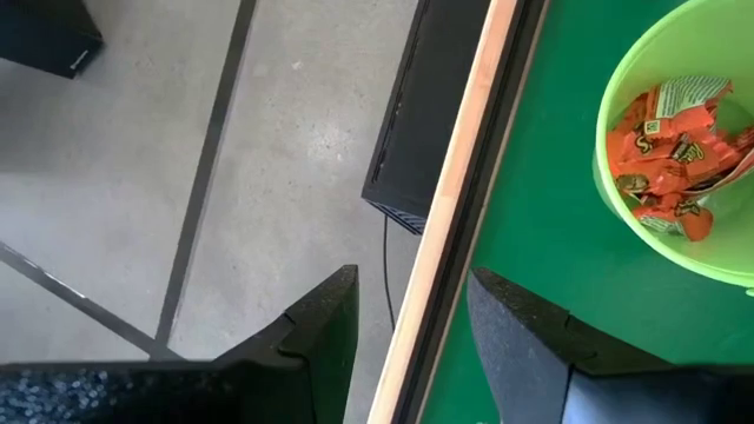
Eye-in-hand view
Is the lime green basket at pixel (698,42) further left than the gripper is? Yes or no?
No
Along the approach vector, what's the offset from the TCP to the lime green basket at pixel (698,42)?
For the fingertips to be even with the lime green basket at pixel (698,42), the arm must advance 13.6 cm.
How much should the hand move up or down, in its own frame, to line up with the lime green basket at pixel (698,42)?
In the gripper frame, the vertical correction needed to align with the lime green basket at pixel (698,42) is 7.4 cm up.
